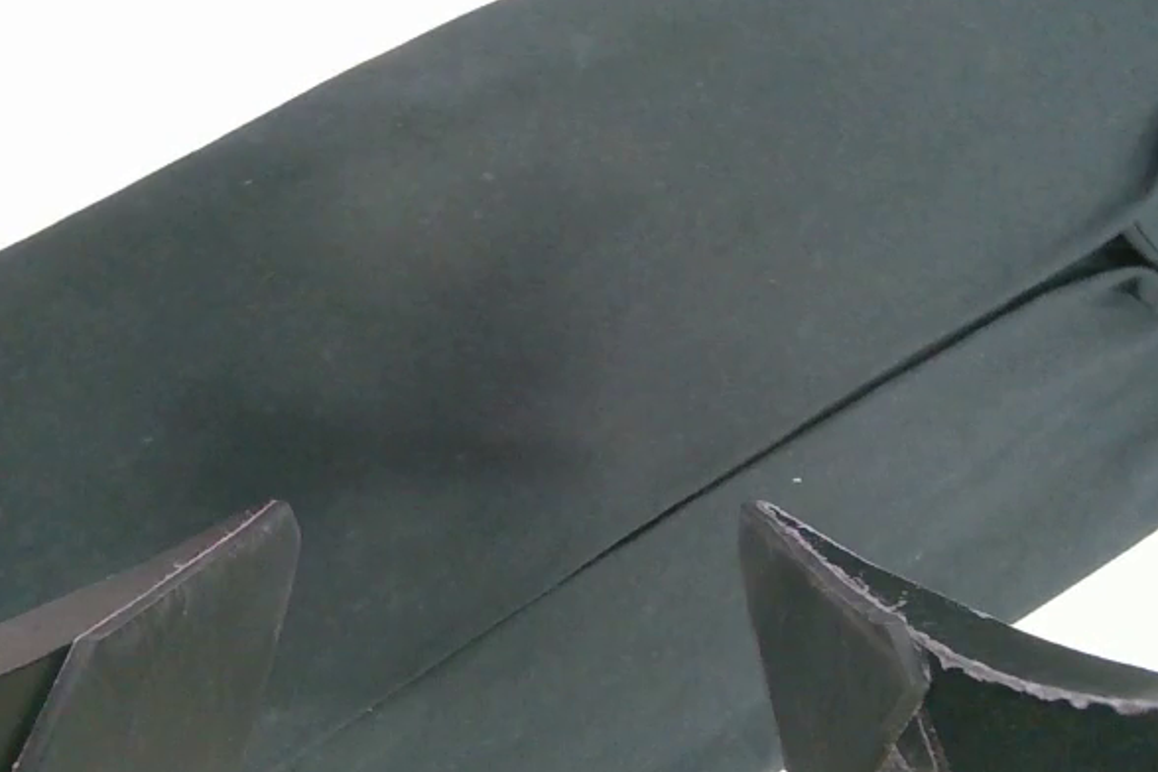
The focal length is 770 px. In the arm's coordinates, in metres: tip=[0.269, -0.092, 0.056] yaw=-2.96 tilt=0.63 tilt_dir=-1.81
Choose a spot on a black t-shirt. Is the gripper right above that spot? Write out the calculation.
Black t-shirt: at (544, 306)
Going straight down, the gripper lands at: (466, 439)
Gap right in the picture ≈ 0.020 m
Gap up in the picture ≈ 0.032 m
Picture right, in the arm's axes = (cos(yaw), sin(yaw)) = (cos(-2.96), sin(-2.96)) = (-0.984, -0.181)
Picture up, in the arm's axes = (-sin(yaw), cos(yaw)) = (0.181, -0.984)
Move = gap right * picture right + gap up * picture up = 0.020 * (-0.984, -0.181) + 0.032 * (0.181, -0.984) = (-0.014, -0.035) m
Target = tip + move = (0.269, -0.092) + (-0.014, -0.035) = (0.255, -0.127) m
Length of the move = sqrt((-0.014)^2 + (-0.035)^2) = 0.038 m
Lined up (within 0.02 m)? 0.038 >= 0.02, so no
